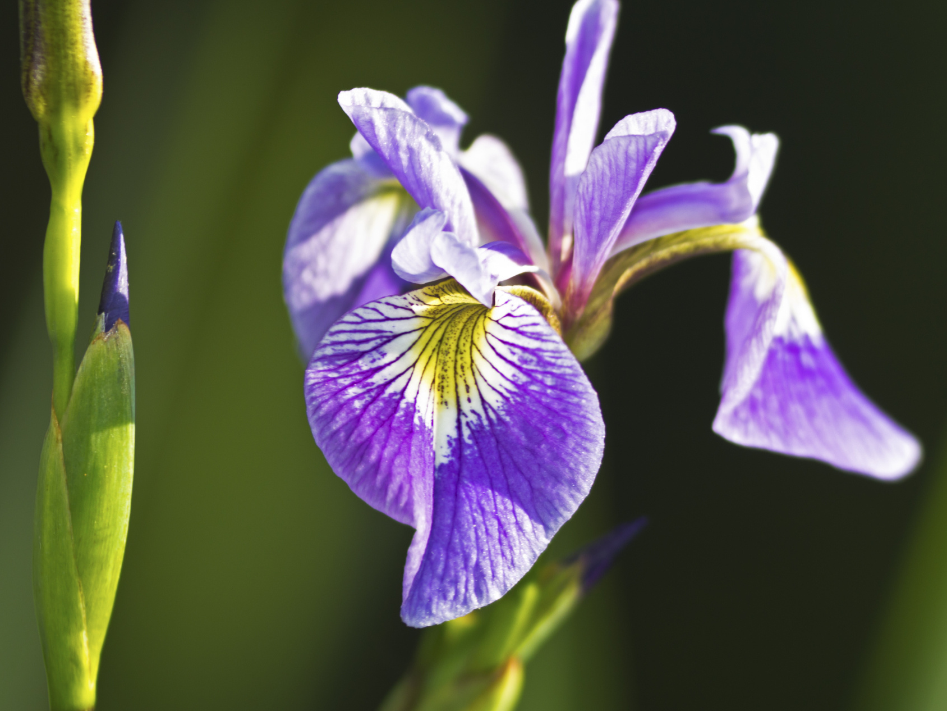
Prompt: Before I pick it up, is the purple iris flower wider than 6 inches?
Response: nope

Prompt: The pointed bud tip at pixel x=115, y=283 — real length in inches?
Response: I'd say 0.5 inches.

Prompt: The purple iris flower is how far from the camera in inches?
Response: 4.4 inches.

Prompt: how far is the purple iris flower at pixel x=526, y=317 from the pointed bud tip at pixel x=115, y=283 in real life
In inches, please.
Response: About 1.9 inches.

